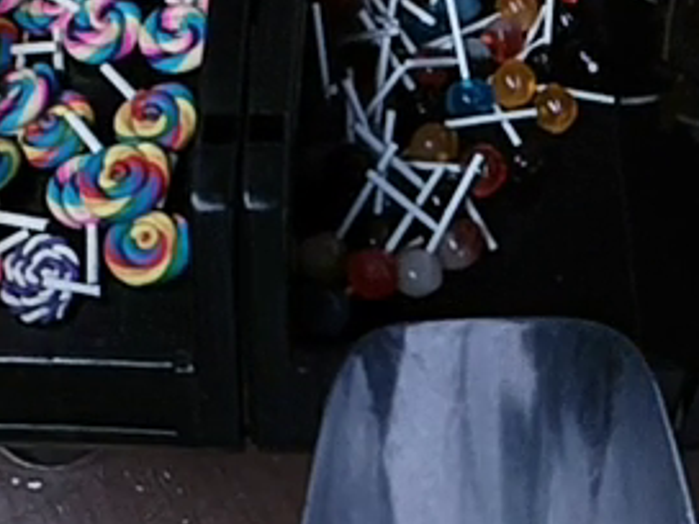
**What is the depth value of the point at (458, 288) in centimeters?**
25.9 cm

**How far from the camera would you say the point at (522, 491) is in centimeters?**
11.3 cm

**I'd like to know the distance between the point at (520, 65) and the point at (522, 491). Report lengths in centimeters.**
18.3 cm

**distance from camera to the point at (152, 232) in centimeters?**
24.4 cm

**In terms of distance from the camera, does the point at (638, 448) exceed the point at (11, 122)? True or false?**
false

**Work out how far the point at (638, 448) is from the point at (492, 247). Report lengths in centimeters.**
14.4 cm

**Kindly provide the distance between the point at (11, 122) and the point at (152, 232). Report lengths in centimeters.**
6.1 cm

